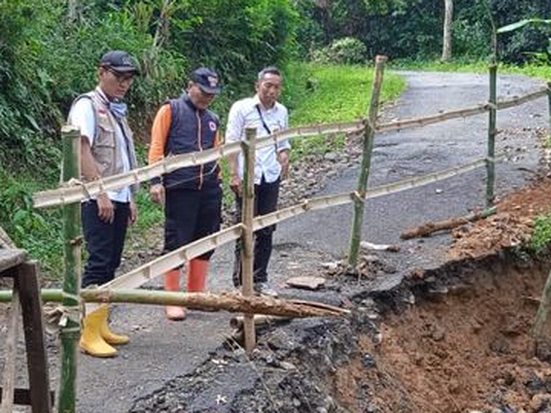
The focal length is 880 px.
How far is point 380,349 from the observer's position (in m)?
5.73

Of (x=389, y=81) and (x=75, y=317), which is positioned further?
(x=389, y=81)

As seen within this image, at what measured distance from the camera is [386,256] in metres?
7.00

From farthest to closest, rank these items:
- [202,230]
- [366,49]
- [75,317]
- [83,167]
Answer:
1. [366,49]
2. [202,230]
3. [83,167]
4. [75,317]

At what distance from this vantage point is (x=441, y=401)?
19.0 feet

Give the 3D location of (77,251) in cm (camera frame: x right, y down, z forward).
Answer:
(-82, 19, 358)

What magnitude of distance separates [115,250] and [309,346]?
126 cm

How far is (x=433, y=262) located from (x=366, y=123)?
125 centimetres

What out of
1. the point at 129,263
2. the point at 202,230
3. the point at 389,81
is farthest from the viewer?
the point at 389,81

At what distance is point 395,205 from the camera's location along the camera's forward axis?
28.4 ft

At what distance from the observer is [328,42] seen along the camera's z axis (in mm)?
27612

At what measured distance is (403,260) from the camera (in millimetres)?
6860

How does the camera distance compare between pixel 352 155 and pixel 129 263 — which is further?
pixel 352 155

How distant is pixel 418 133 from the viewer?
1232 centimetres

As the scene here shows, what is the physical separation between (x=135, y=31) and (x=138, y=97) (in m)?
1.09

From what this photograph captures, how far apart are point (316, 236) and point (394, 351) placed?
7.40 ft

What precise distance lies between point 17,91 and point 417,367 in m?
5.24

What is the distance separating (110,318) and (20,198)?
110 inches

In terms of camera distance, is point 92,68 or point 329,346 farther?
point 92,68

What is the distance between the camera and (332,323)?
18.0 ft

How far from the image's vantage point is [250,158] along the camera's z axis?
494 centimetres

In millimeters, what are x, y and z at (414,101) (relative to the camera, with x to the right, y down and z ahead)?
(2475, -1877, 15846)

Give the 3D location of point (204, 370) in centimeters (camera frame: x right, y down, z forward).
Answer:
(-38, 88, 467)
